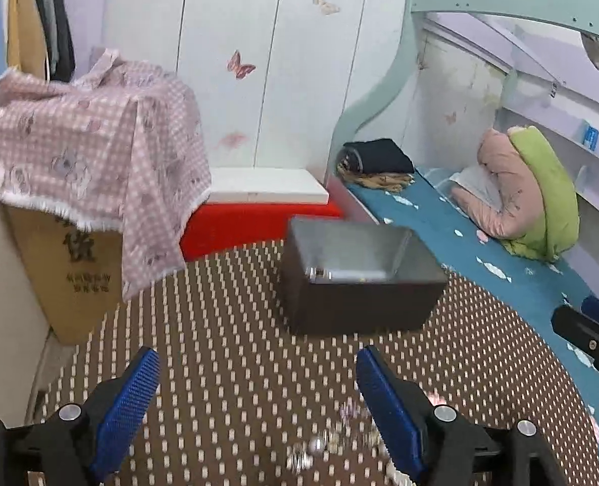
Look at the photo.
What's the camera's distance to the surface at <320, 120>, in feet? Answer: 4.9 ft.
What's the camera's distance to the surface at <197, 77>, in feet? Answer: 3.9 ft.
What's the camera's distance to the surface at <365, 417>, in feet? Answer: 0.7 ft.
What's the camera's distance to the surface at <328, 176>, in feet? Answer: 5.4 ft.
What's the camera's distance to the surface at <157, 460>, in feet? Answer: 0.5 ft.
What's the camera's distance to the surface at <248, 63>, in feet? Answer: 4.0 ft.
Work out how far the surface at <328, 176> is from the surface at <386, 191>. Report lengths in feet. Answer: 1.1 ft.
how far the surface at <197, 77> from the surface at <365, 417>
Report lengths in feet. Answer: 4.6 ft.
